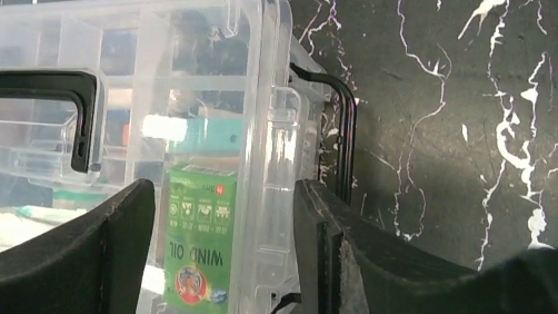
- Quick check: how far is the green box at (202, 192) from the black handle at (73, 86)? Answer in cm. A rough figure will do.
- About 8 centimeters.
